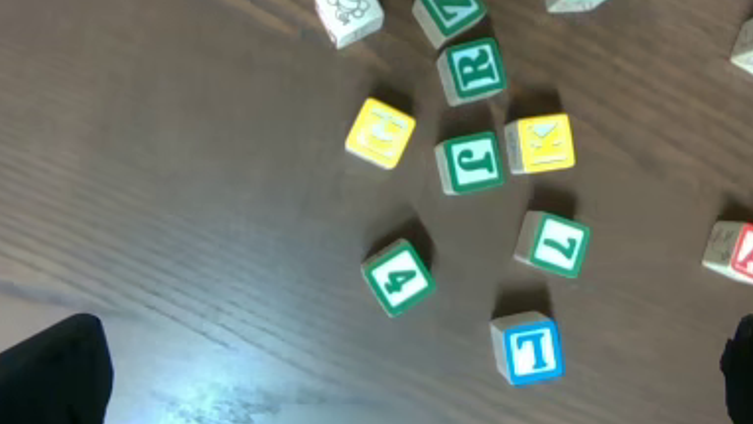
If this photo were printed on thin paper and viewed through the back against a light, would the yellow cube at <383, 127> appear to the right or left of the red-edged block at <744, 257>?
Answer: Right.
Which side of the yellow cube at <383, 127>, right or left, should a spoon go if it must sit between the yellow cube at <383, 127> and the red-edged block at <744, 257> in the picture?
Answer: Right.
